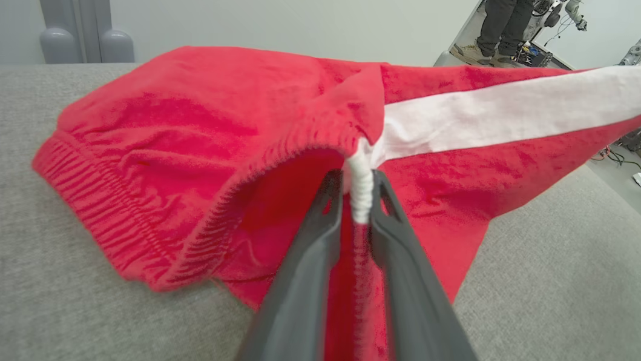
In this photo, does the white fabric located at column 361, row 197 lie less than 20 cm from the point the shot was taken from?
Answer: Yes
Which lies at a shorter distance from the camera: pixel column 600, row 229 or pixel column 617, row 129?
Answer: Pixel column 617, row 129
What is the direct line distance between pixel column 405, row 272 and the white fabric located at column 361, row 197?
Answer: ~2.7 cm
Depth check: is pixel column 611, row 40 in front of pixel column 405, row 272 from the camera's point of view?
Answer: No
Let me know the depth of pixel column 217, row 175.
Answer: ~14.7 cm
